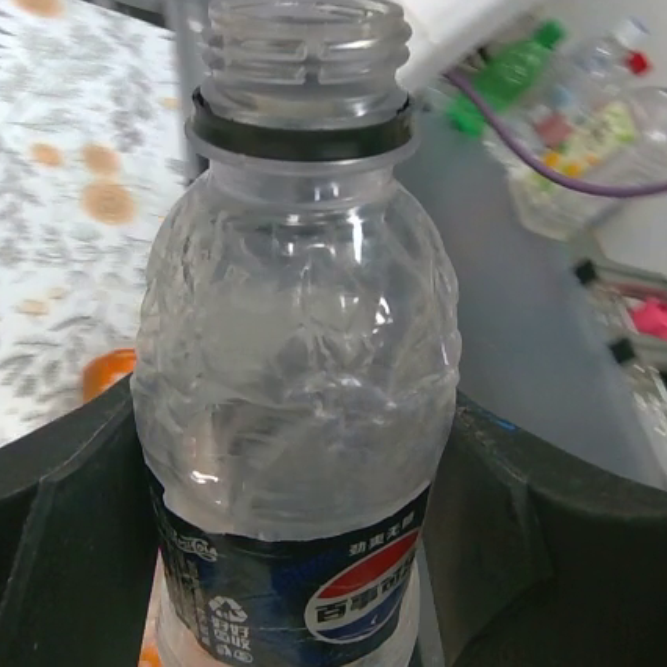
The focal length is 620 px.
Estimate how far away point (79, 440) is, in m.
0.09
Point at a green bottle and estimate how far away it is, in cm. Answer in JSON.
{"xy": [519, 64], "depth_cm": 71.7}
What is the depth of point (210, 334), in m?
0.09
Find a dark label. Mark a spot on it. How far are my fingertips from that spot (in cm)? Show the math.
Where the fingertips would meet: pixel (290, 371), depth ~ 14.9 cm
Dark label: pixel (313, 603), depth ~ 9.7 cm
Forward = object depth - fingertip depth = 9.7 - 14.9 = -5.2 cm
Right of the fingertips ~ 0.4 cm
Down from the fingertips ~ 3.1 cm
Straight-line distance = sqrt(forward**2 + right**2 + down**2) = sqrt((-5.2)**2 + 0.4**2 + 3.1**2) = 6.1 cm
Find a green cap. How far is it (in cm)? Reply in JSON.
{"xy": [550, 33], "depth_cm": 69.0}
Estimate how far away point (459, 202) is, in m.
0.70
